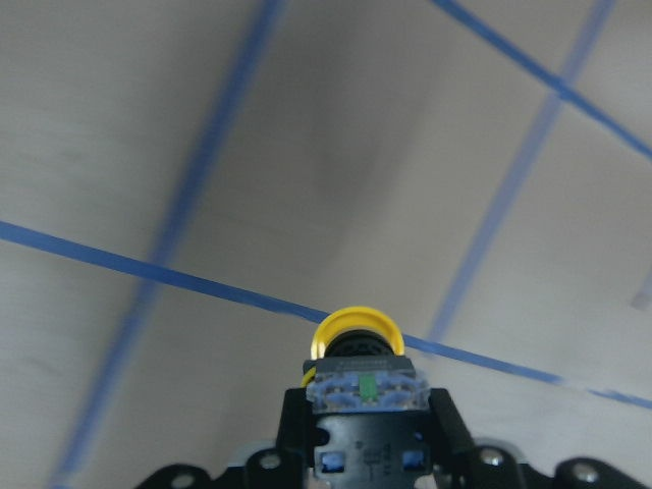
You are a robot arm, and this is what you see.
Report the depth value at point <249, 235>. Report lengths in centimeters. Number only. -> 31.7
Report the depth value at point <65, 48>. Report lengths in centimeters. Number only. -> 25.3
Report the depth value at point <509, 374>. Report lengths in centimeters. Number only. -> 44.3
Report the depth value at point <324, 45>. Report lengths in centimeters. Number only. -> 30.2
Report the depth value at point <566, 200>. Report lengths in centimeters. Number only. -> 41.1
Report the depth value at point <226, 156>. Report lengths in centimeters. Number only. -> 29.8
